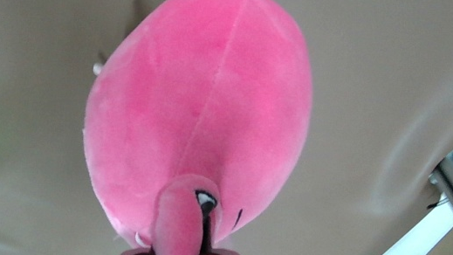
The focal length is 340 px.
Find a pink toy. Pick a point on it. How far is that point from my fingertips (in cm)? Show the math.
Where the fingertips would meet: at (185, 250), depth ≈ 16.4 cm
Pink toy: at (199, 103), depth ≈ 17.5 cm
Ahead = object depth - fingertip depth = 17.5 - 16.4 = 1.1 cm
Right of the fingertips ≈ 0.7 cm
Down from the fingertips ≈ -7.2 cm
Total distance = √(ahead² + right² + down²) = √(1.1² + 0.7² + (-7.2)²) = 7.3 cm
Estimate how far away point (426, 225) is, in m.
0.65
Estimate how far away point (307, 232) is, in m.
0.70
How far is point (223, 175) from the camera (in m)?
0.17
